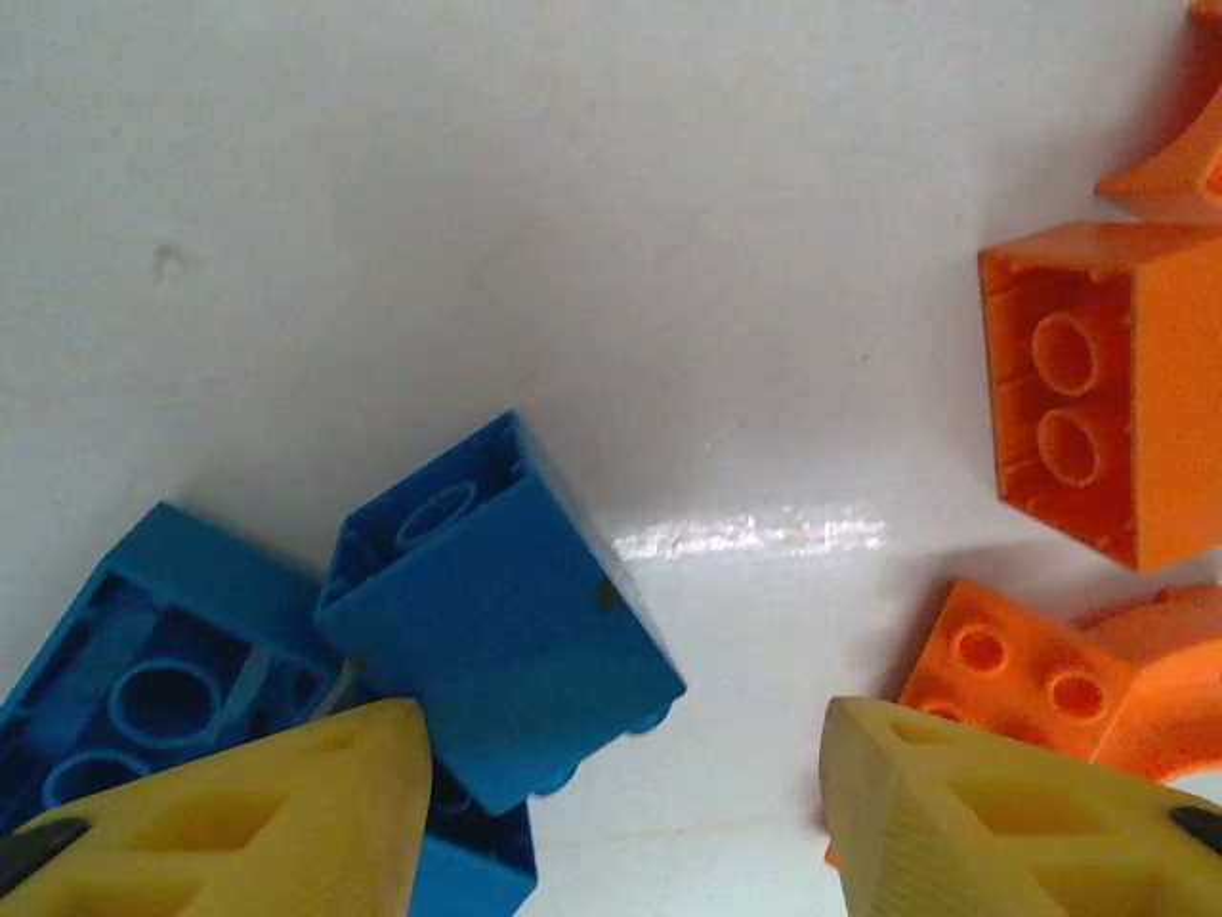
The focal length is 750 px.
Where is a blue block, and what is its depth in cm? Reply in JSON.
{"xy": [472, 600], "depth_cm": 8.9}
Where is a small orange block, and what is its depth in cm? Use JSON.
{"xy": [1100, 310], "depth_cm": 10.8}
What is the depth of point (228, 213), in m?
0.10
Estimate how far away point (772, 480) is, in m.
0.13
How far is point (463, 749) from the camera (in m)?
0.10
